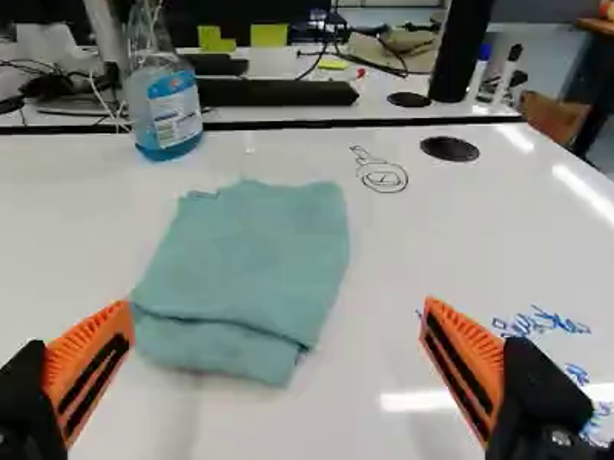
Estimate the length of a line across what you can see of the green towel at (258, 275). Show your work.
Real size ≈ 18.3 cm
Endpoints: (154, 258), (337, 289)
Apparent size = √((337 - 154)² + (289 - 258)²) = 186 px
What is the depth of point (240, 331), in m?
0.294
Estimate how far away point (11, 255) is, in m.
0.374
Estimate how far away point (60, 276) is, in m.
0.352
